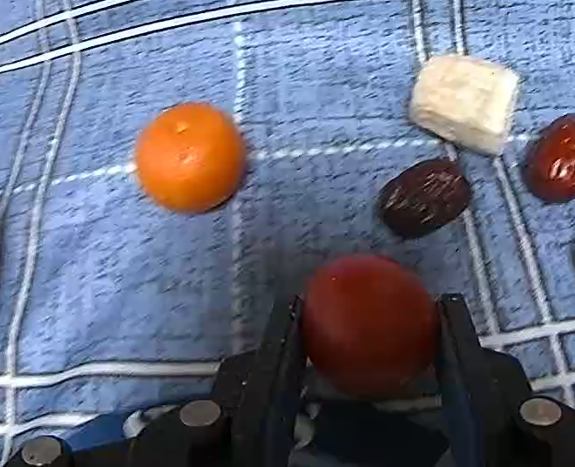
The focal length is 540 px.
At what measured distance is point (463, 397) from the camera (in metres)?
0.085

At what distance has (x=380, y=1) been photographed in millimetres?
184

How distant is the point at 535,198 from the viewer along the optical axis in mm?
156

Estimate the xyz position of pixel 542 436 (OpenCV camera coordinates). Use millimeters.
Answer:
(37, 32, 71)

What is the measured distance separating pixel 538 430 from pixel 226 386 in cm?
5.5

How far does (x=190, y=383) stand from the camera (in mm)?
138

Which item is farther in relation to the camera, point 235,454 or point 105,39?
point 105,39

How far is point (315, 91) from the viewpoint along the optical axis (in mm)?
184

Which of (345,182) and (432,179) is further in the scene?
(345,182)

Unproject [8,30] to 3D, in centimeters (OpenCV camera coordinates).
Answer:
(-13.3, -8.7, 21.1)

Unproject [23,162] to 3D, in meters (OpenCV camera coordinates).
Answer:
(-0.100, -0.024, 0.183)

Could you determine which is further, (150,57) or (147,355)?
(150,57)

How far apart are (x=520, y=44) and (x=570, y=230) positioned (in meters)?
0.084

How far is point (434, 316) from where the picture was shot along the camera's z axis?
0.365 ft

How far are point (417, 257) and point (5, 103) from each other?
0.585 feet

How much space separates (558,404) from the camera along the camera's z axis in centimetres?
7.6

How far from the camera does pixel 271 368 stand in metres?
0.096

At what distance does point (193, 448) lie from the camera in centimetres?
7.7

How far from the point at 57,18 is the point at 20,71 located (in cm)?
3.0

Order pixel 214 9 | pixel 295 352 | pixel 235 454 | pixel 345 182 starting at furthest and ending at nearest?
pixel 214 9, pixel 345 182, pixel 295 352, pixel 235 454

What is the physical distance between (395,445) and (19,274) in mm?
124

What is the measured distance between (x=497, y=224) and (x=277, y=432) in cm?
9.9

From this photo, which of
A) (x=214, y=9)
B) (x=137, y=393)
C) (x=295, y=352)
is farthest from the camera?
(x=214, y=9)
